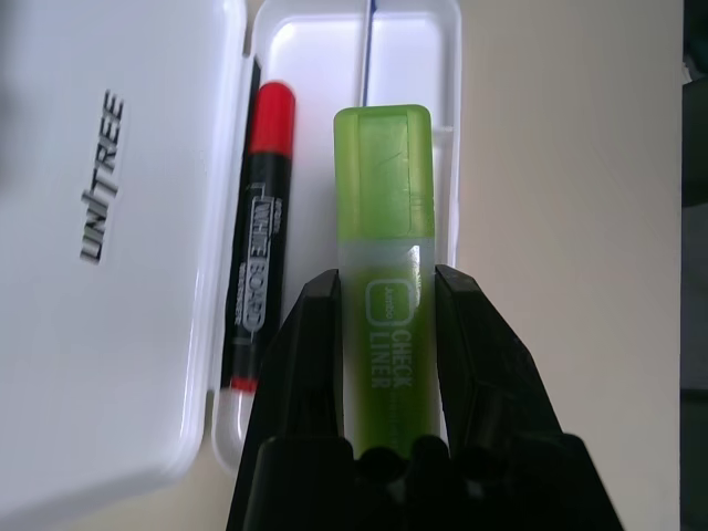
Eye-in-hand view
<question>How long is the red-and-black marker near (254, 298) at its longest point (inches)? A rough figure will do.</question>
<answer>5 in</answer>
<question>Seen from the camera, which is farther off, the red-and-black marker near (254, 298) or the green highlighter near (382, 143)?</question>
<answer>the red-and-black marker</answer>
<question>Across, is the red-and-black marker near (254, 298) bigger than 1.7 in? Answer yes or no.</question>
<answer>no</answer>
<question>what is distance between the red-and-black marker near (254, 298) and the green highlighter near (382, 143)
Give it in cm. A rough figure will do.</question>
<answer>8 cm</answer>
